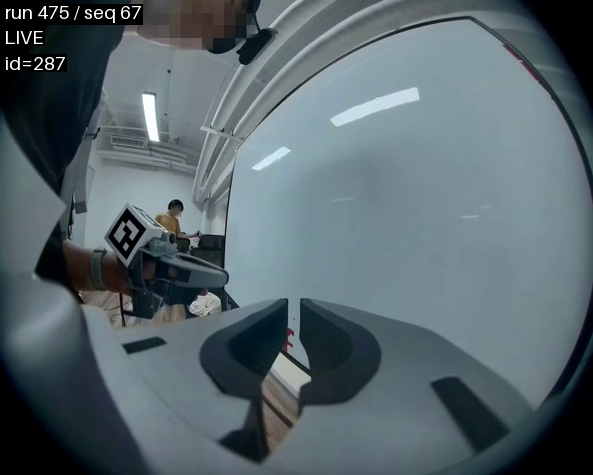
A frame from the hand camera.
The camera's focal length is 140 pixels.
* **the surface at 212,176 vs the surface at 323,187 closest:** The surface at 323,187
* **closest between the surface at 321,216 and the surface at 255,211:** The surface at 321,216
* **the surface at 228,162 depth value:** 1.451 meters
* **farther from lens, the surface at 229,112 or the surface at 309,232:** The surface at 229,112
